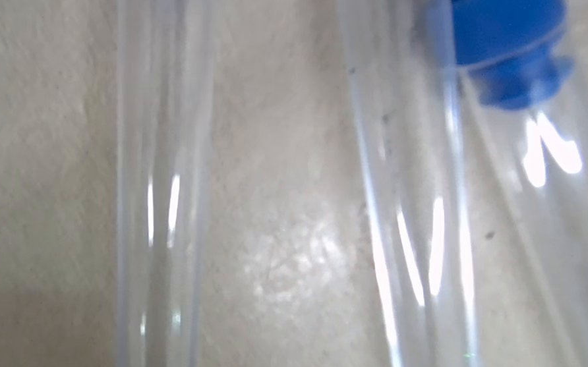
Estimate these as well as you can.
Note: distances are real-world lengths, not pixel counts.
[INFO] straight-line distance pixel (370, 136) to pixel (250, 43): 3 cm
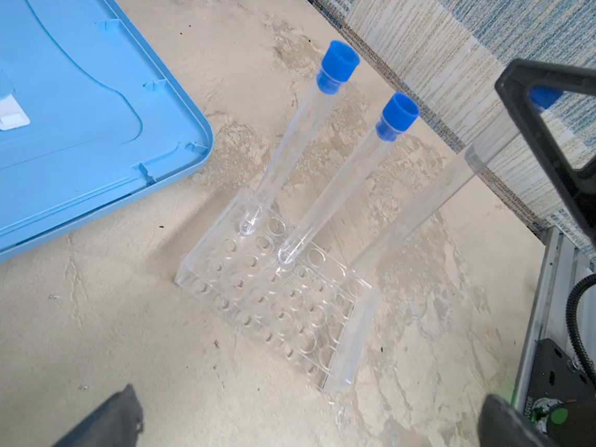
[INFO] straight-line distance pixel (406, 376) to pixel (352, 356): 6 cm
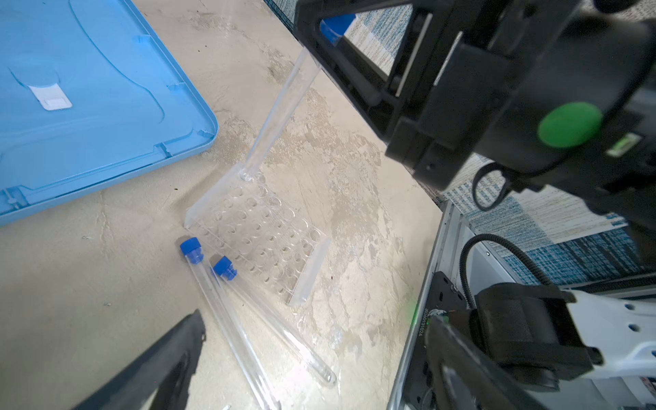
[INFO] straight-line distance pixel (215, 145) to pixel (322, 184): 15 cm
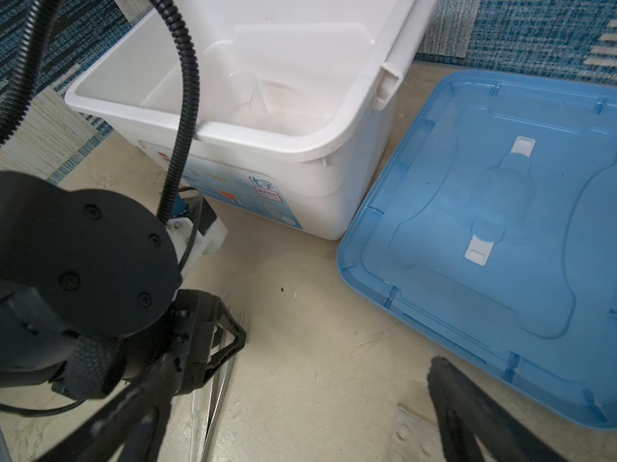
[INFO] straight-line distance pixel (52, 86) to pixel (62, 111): 5 cm
